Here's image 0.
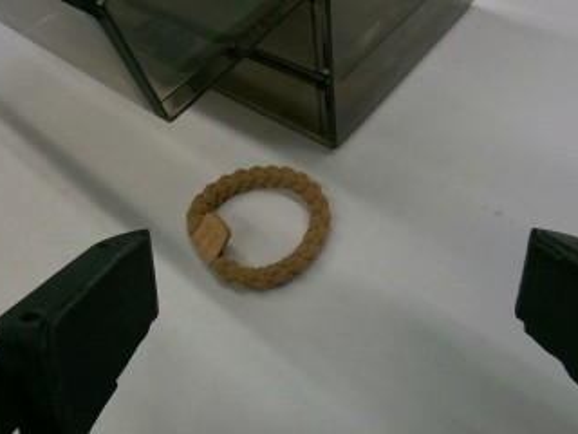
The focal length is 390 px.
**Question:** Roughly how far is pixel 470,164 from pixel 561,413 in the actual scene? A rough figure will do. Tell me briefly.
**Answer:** My estimate is 4 inches.

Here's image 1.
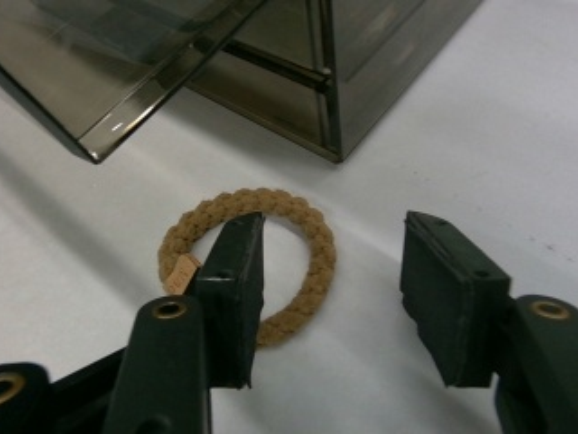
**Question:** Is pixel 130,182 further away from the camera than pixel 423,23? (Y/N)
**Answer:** Y

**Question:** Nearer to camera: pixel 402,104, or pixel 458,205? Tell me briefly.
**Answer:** I'd say pixel 458,205.

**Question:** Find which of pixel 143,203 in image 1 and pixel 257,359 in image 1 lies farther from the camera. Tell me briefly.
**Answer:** Pixel 143,203 in image 1 is further.

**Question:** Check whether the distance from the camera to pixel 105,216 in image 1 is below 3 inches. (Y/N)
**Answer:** N

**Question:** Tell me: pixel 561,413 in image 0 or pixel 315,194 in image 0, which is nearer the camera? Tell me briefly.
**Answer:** Pixel 561,413 in image 0, by the look of it.

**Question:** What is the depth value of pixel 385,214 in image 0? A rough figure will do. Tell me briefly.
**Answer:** Maybe 6 inches.

